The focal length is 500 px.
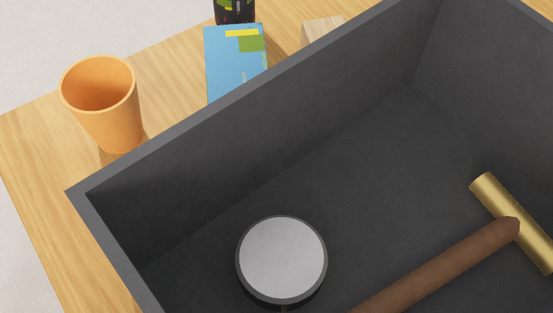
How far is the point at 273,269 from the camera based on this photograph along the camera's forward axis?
17.71 inches

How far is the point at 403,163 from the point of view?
1.804 ft

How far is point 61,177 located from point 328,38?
1.052 ft

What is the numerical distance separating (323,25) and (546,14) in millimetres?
318

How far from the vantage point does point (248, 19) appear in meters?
0.62

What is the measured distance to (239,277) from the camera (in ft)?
1.47

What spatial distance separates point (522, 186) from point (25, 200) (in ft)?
1.72

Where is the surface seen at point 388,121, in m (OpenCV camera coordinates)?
(0.128, -0.040, 0.578)

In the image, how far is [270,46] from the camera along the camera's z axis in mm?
638

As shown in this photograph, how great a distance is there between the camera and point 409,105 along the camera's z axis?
0.59 metres

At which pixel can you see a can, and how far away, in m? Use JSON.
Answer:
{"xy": [281, 263], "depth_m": 0.453}

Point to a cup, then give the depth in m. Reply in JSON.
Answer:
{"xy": [101, 92], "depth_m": 0.540}

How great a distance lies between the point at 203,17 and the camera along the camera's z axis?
1723mm

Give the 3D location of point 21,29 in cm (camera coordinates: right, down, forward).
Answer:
(-85.0, -42.3, 168.0)

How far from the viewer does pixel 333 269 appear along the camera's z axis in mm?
487

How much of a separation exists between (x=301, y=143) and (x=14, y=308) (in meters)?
1.03

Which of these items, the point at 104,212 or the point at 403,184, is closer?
the point at 104,212

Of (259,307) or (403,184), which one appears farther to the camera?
(403,184)

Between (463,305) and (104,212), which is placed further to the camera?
(463,305)
